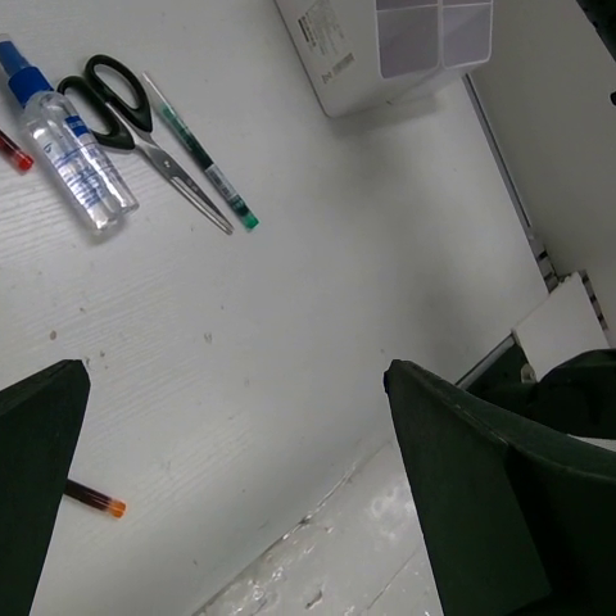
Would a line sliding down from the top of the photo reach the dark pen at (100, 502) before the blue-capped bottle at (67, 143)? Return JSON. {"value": "no"}
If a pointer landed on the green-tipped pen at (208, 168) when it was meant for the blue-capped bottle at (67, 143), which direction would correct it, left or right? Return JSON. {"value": "left"}
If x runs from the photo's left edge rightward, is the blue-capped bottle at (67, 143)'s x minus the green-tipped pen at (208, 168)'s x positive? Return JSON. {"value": "no"}
